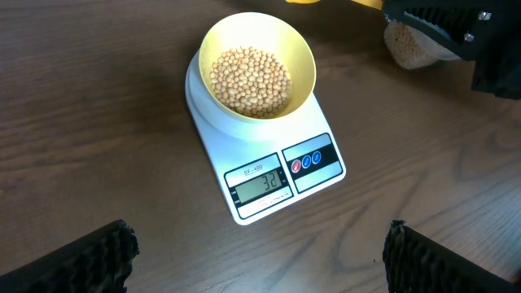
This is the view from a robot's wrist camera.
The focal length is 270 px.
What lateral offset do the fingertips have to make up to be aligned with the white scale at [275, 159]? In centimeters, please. For the white scale at [275, 159]: 1.5 centimeters to the right.
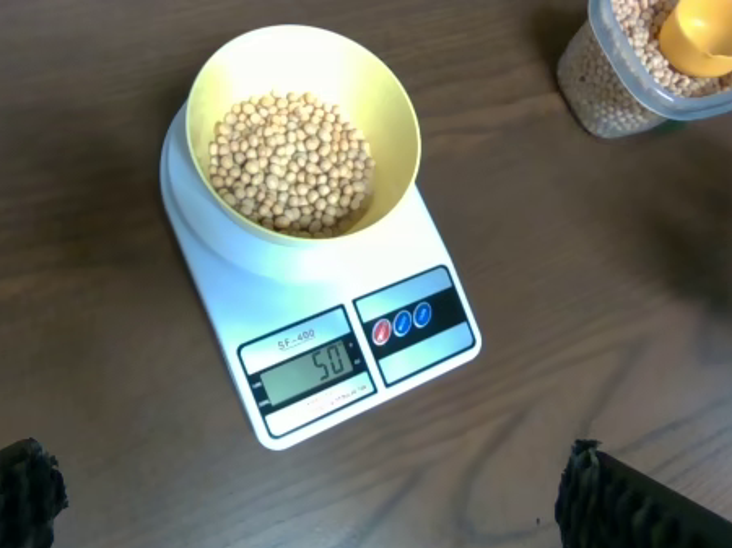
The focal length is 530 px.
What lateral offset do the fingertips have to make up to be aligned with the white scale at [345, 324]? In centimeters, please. For the white scale at [345, 324]: 1.8 centimeters to the right.
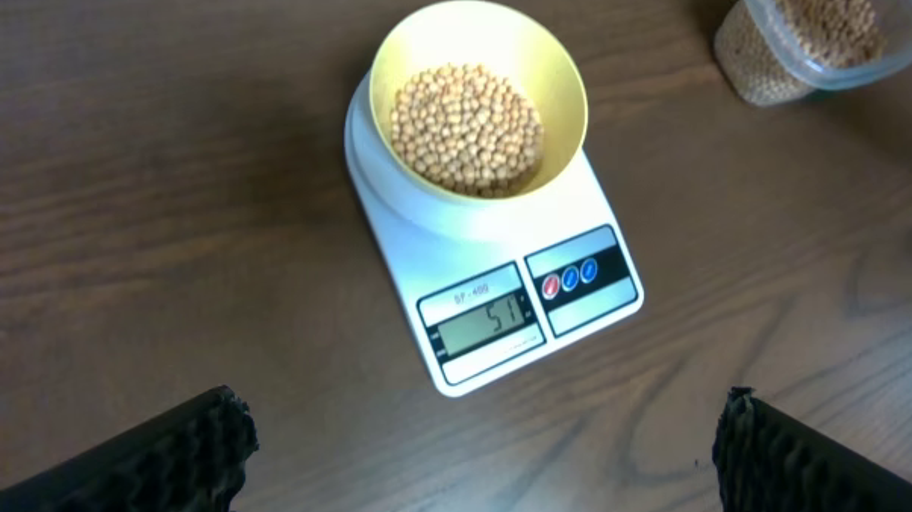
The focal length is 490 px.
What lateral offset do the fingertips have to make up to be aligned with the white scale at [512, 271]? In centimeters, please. For the white scale at [512, 271]: 1.5 centimeters to the right.
